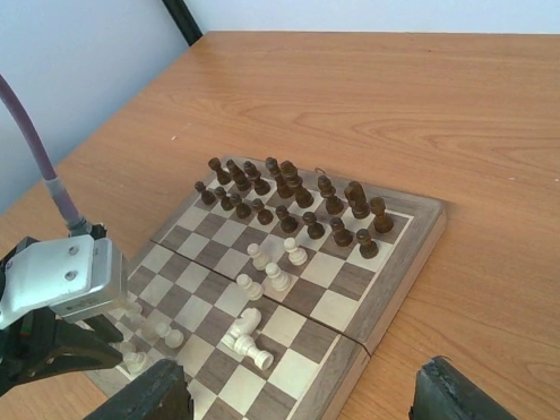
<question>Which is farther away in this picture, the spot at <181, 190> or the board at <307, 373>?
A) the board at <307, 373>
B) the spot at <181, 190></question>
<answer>B</answer>
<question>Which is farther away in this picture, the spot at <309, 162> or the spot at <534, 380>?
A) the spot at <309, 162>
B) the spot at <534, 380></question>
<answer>A</answer>
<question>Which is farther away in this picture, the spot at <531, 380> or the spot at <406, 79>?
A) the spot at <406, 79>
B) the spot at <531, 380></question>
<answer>A</answer>
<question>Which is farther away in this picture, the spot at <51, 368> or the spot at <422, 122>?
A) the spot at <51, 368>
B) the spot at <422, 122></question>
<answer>B</answer>
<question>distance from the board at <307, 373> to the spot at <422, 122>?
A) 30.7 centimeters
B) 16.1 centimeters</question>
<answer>A</answer>
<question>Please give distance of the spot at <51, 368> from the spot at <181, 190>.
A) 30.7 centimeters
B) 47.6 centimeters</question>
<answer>A</answer>
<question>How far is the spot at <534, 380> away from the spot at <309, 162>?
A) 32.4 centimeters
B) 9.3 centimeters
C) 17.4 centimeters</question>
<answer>A</answer>
